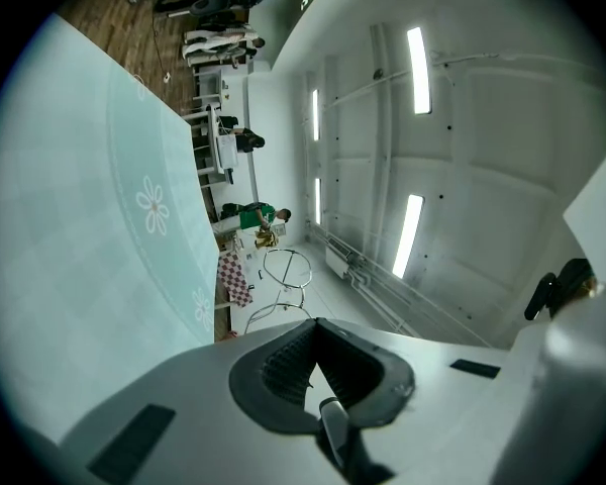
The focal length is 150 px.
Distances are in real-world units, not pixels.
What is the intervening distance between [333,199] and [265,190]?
2.097 metres

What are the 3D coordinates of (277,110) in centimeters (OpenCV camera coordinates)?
(-81.7, -390.8, 370.7)

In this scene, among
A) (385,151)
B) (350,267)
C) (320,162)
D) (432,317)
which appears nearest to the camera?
(432,317)

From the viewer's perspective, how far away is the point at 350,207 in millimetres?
3749

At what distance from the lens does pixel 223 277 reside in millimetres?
1997

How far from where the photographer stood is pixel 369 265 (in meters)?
3.322

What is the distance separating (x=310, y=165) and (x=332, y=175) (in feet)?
3.134

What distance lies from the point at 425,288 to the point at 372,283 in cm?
116.6

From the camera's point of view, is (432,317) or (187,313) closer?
(187,313)

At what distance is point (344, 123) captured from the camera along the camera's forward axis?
3.162 metres

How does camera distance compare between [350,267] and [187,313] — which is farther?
[350,267]

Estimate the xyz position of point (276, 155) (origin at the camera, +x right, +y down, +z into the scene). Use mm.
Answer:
(-830, -2635, 4241)

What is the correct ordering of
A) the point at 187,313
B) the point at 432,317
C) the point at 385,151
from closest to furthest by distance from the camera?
1. the point at 187,313
2. the point at 432,317
3. the point at 385,151

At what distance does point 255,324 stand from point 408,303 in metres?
3.023

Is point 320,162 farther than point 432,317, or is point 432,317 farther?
point 320,162

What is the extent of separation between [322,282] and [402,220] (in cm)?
234.0

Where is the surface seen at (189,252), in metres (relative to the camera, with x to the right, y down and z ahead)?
(-0.412, 0.033, 0.488)

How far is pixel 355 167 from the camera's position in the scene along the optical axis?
3286 millimetres

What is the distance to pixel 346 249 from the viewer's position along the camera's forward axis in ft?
11.477

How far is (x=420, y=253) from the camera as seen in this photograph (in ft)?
7.743

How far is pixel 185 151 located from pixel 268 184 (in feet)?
13.643

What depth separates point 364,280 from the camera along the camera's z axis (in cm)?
301.4

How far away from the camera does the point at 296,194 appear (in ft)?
16.124
